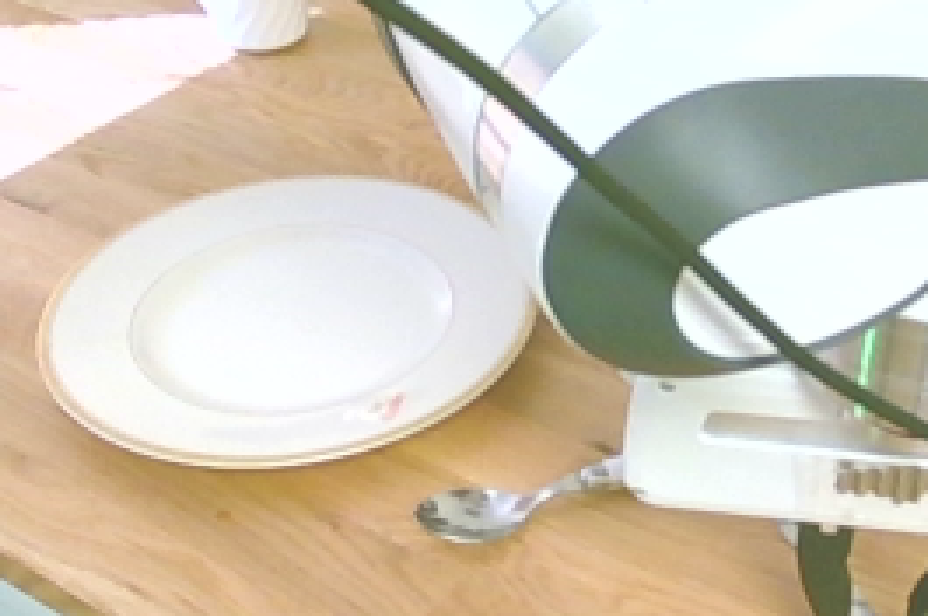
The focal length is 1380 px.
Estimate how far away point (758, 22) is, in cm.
30.0
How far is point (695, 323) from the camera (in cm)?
31.5
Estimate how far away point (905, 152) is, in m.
0.30
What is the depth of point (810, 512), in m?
0.48
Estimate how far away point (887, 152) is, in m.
0.30
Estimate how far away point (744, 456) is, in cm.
46.6
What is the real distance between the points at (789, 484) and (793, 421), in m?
0.03
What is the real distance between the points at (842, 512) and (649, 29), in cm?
22.4
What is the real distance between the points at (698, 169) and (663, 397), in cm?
16.9
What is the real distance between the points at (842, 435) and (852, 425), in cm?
0.6
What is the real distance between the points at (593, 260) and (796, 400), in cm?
15.6
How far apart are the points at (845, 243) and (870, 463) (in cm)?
16.1
